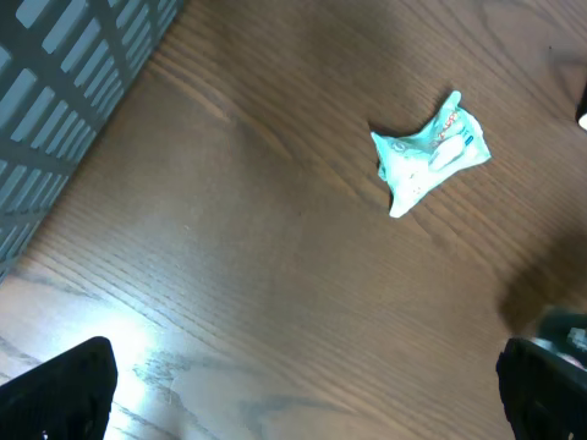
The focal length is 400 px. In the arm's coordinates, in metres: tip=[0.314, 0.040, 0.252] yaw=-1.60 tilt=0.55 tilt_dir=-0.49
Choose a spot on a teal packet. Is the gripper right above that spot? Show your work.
Teal packet: at (424, 157)
Spot straight below the gripper: (222, 267)
Gap right in the image ≈ 0.176 m
Gap up in the image ≈ 0.102 m
Image right, in the arm's axes = (cos(yaw), sin(yaw)) = (cos(-1.60), sin(-1.60)) = (-0.029, -1.000)
Image up, in the arm's axes = (-sin(yaw), cos(yaw)) = (1.000, -0.029)
Move = gap right * image right + gap up * image up = 0.176 * (-0.029, -1.000) + 0.102 * (1.000, -0.029) = (0.097, -0.179) m
Target = tip + move = (0.314, 0.040) + (0.097, -0.179) = (0.411, -0.139) m
Distance to move = sqrt(0.097^2 + (-0.179)^2) = 0.204 m
Lined up (within 0.02 m)? 0.204 >= 0.02, so no
